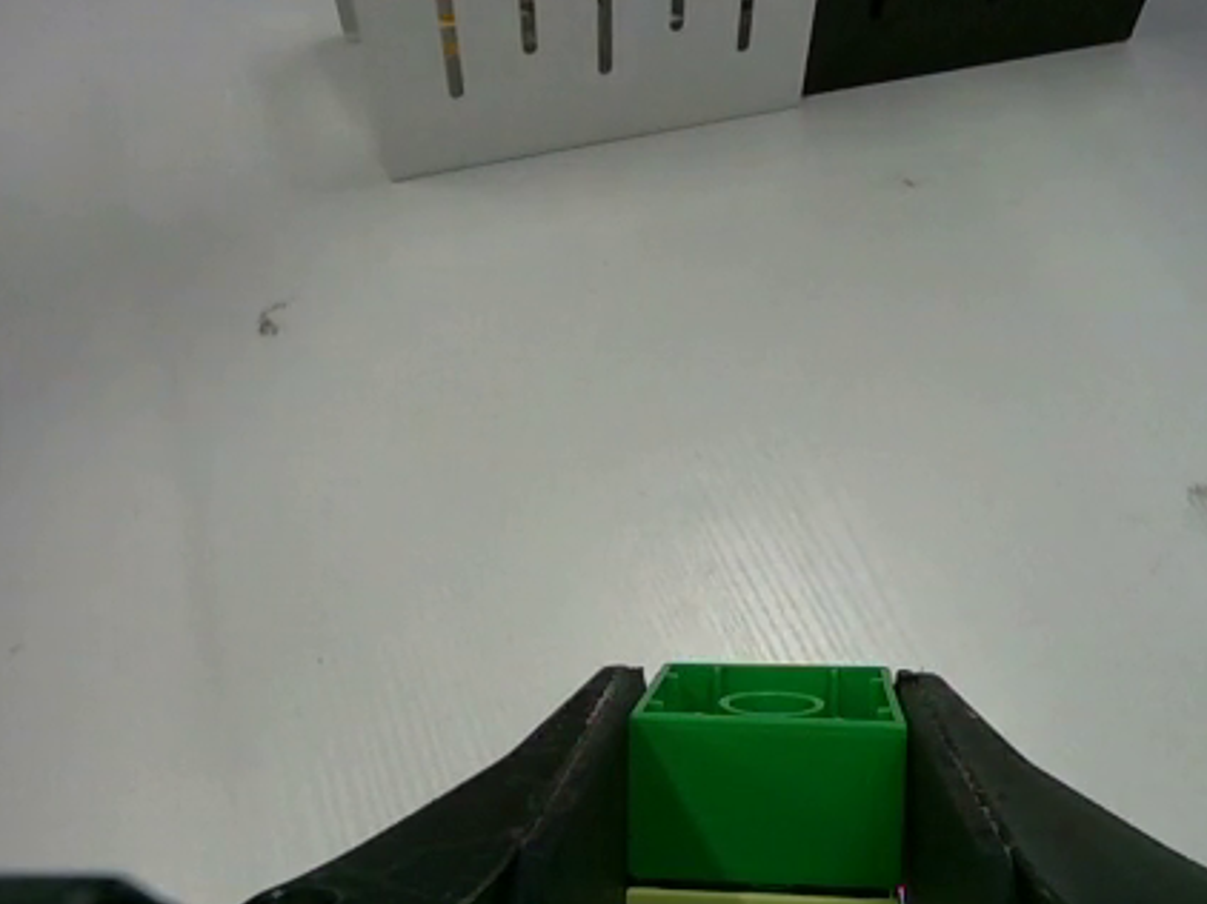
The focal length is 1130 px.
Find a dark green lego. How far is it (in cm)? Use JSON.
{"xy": [765, 768], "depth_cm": 12.4}
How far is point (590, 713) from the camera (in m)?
0.125
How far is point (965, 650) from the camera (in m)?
0.374
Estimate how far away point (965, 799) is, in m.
0.098
